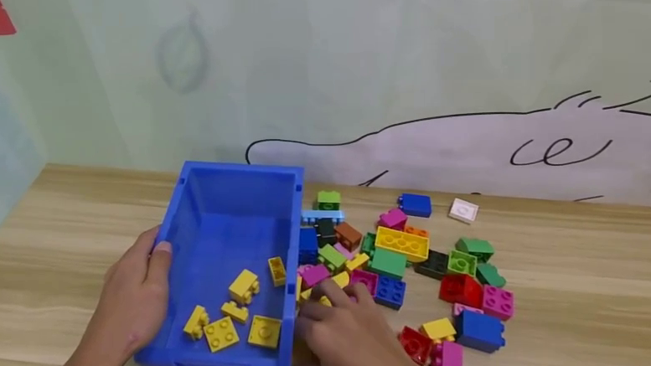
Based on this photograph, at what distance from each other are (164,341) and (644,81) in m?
0.615

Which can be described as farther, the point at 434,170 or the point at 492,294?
the point at 434,170

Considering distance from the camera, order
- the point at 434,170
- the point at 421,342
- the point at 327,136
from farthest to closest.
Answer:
the point at 434,170 > the point at 327,136 > the point at 421,342

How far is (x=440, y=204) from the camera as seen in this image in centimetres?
63.3

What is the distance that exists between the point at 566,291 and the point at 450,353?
19.8cm

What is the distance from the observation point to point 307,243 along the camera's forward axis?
0.533 m

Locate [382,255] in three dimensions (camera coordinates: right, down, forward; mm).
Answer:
(67, 97, 533)

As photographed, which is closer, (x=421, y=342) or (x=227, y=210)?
(x=421, y=342)

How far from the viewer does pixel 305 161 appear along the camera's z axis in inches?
23.28

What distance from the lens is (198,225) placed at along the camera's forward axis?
548 millimetres

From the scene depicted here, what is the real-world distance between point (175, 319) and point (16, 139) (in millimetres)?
352

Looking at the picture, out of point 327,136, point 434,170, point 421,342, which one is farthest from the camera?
point 434,170

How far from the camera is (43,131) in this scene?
1.778 feet

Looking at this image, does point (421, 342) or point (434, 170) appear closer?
point (421, 342)

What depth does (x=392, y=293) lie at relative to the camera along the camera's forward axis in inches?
20.23

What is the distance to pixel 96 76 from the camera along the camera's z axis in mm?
471

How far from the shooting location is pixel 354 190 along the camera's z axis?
0.639 meters

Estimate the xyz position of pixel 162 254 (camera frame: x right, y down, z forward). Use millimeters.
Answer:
(-160, 78, 396)

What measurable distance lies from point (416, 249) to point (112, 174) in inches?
18.07

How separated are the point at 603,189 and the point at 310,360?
497mm

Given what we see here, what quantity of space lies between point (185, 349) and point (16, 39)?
439mm

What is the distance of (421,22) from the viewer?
42.7cm

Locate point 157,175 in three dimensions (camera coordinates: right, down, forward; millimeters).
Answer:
(-264, -11, 620)
